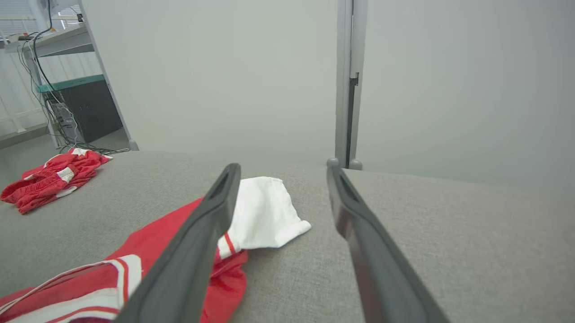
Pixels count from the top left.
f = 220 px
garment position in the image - (264,215)
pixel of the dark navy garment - No dark navy garment in this image
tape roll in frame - No
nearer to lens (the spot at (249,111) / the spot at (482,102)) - The spot at (482,102)
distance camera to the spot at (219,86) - 73.0 centimeters
